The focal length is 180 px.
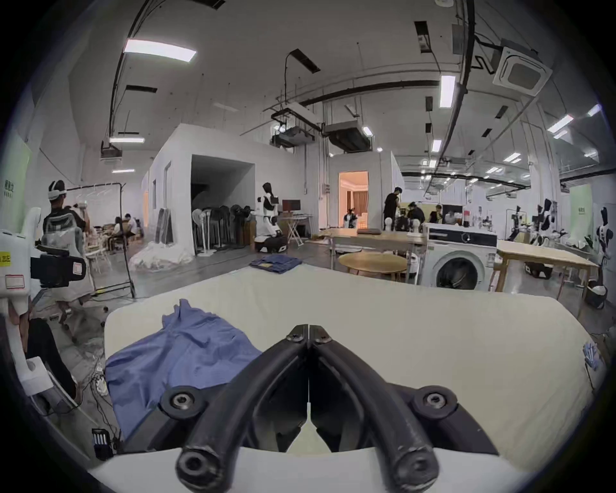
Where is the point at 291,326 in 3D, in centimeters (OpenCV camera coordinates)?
(-5.1, 24.5, 52.5)

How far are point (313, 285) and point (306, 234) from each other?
5.216 meters

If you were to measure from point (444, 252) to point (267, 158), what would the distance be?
5.323 meters

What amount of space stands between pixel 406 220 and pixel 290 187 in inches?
173.95

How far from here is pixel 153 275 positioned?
7.654ft

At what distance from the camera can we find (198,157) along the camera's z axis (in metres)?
3.458

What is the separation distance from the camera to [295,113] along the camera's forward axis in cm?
391.5

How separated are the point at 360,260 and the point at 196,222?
354.6cm

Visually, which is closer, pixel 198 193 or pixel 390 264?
pixel 390 264

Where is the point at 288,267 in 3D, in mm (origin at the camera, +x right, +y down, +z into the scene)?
(-112, 123, 1046)

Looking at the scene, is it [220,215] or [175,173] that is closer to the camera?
[175,173]

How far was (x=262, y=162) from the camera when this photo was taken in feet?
16.195

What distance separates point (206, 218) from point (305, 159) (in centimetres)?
407.4

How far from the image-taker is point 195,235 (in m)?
3.880

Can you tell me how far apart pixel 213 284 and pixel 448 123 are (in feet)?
26.853

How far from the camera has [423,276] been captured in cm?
118.5

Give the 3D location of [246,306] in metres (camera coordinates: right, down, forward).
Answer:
(-0.227, 0.222, 0.631)

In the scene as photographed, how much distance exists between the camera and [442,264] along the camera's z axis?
109.3 centimetres

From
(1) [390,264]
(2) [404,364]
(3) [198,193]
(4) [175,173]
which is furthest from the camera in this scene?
(3) [198,193]

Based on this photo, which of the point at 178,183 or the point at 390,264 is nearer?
the point at 390,264

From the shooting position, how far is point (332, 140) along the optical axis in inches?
196.09

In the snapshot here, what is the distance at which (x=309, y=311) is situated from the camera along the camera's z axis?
2.026ft

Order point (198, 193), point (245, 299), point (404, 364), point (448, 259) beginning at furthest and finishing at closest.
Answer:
point (198, 193), point (448, 259), point (245, 299), point (404, 364)
